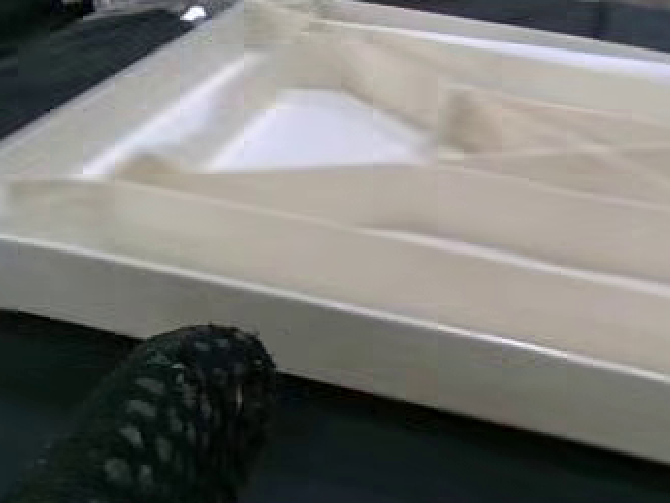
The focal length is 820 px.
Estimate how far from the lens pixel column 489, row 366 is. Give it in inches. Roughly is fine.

about 9 in

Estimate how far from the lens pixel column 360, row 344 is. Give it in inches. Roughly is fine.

about 10 in

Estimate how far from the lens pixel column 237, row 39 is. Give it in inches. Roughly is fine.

about 19 in

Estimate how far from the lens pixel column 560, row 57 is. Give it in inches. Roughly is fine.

about 18 in

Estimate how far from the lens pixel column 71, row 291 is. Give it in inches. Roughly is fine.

about 11 in

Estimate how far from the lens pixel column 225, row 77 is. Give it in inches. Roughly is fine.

about 18 in

